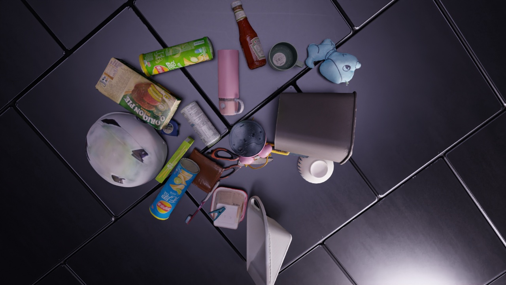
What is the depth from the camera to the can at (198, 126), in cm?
115.2
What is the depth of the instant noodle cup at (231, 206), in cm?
116.8
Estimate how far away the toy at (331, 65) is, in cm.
112.8
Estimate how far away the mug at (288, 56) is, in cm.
109.5
